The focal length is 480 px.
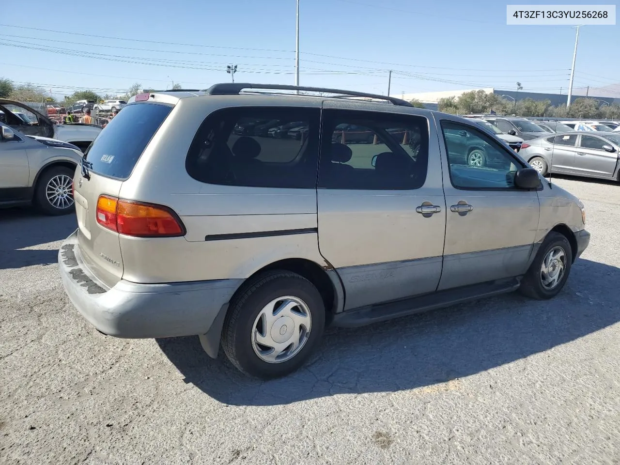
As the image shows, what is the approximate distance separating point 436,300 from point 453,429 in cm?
129

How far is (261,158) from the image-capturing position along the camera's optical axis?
3.07 meters

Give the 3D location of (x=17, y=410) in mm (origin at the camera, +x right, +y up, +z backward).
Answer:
(-1730, -1055, -2812)

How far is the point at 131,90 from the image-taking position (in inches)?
2923

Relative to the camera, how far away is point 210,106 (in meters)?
2.94

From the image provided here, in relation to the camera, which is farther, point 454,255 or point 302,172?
point 454,255

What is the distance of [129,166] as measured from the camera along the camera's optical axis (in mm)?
2877

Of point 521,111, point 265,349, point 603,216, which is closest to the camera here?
point 265,349

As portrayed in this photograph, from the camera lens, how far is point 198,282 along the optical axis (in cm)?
280

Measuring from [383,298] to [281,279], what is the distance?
97 centimetres

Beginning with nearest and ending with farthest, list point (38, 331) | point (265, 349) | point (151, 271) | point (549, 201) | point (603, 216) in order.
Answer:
point (151, 271) < point (265, 349) < point (38, 331) < point (549, 201) < point (603, 216)

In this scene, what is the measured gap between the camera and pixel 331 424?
2793 millimetres

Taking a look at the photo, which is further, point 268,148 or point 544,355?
point 544,355

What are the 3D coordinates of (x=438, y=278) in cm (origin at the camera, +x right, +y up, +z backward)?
(105, -38, -390)

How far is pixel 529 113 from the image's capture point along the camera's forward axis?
200 ft

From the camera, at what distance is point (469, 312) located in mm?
4508

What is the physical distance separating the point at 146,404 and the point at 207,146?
64.0 inches

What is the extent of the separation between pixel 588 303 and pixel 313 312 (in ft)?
10.4

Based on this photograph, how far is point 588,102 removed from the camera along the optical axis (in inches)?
2505

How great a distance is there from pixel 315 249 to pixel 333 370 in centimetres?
91

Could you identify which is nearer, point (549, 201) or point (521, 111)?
point (549, 201)

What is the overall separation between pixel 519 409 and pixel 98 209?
2.93m

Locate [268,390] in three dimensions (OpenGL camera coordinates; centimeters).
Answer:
(-27, -104, -312)
